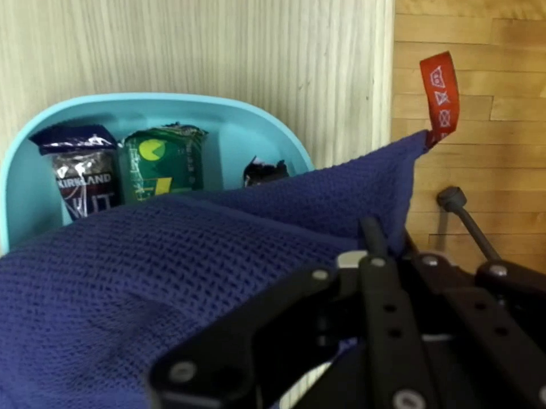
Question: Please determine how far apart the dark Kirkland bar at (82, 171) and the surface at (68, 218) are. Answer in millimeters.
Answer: About 49 millimeters.

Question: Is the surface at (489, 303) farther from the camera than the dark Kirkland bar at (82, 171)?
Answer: no

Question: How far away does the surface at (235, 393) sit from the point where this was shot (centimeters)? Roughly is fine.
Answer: Roughly 8 centimeters from the viewpoint.

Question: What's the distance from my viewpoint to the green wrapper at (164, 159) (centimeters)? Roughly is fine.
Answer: Close to 25 centimeters.

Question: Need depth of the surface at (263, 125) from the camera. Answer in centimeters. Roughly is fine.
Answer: Somewhere near 25 centimeters.

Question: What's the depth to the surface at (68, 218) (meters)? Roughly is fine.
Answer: The surface at (68, 218) sits about 0.28 meters away.

